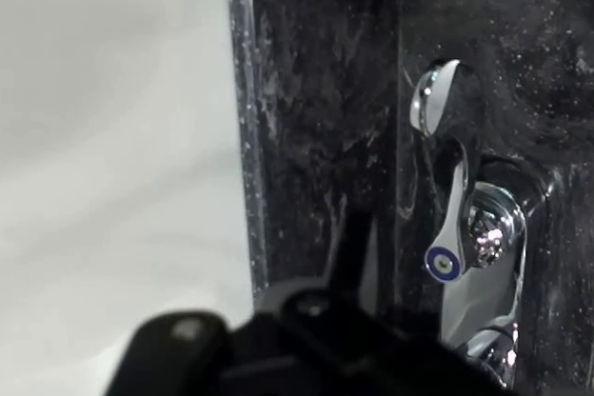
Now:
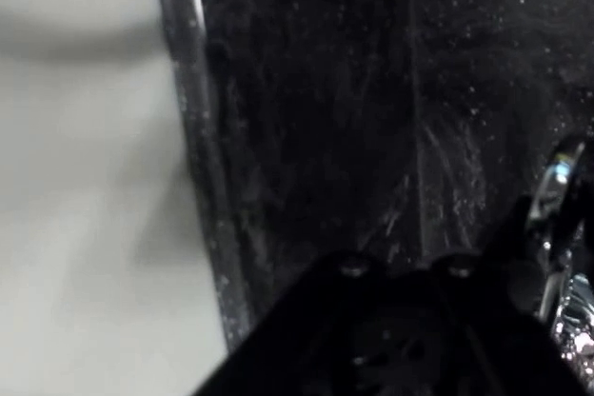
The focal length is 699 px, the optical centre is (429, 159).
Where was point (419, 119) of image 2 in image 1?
[401, 66]
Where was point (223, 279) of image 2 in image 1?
[246, 145]
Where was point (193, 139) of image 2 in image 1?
[237, 48]
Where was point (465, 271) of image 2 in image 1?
on the gripper
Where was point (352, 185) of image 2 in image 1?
[342, 102]
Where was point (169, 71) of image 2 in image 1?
[226, 3]
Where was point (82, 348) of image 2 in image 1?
[158, 162]
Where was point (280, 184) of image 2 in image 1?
[289, 88]
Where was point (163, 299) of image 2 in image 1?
[207, 147]
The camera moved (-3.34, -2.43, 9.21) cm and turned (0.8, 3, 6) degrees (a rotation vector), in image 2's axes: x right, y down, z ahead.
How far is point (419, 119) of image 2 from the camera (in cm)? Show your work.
Same point in image 1: (401, 66)
Lens distortion: small
With the camera's turn undone = (401, 66) rotated by (-0.8, -3, -6) degrees = (355, 81)
Shift in x = 355 - 419 = -64 px
Pixels from centre = 355 - 429 = -74 px
Depth = (focal length * move right - pixels from centre * move ahead) / shift = (699 * (-3.34) - (-74) * 9.21) / (-64) = (-2334.66 - (-681.54)) / (-64) = -1653.12 / (-64) = 25.8 cm
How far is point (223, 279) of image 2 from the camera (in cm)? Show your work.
Same point in image 1: (246, 145)
Lens distortion: small
With the camera's turn undone = (246, 145) rotated by (-0.8, -3, -6) degrees = (206, 176)
Shift in y = 176 - 279 = -103 px
Pixels from centre = 176 - 159 = 17 px
Depth = (focal length * move down - pixels from centre * move ahead) / shift = (699 * (-2.43) - 17 * 9.21) / (-103) = (-1698.57 - 156.57) / (-103) = -1855.14 / (-103) = 18.0 cm
